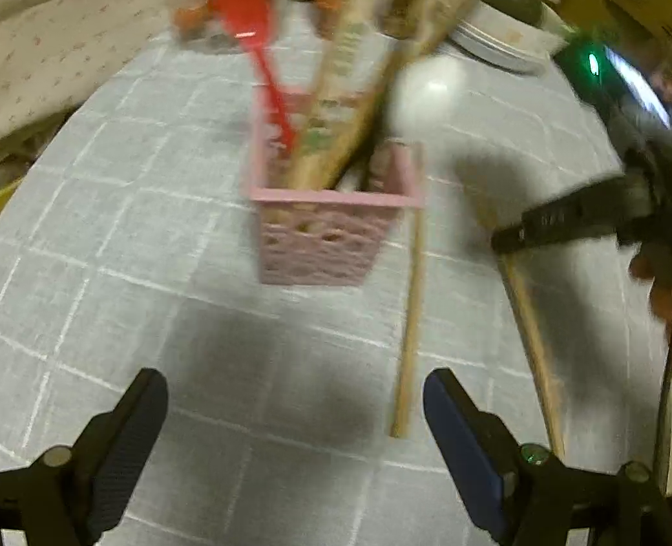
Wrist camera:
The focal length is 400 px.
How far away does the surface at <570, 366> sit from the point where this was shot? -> 27.3 centimeters
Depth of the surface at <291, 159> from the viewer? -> 21.9 centimeters
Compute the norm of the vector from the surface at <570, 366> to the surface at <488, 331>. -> 8.3 centimeters
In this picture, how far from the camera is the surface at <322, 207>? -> 18.8 centimeters
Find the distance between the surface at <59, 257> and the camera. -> 25.4 centimeters
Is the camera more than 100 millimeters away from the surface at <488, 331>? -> yes
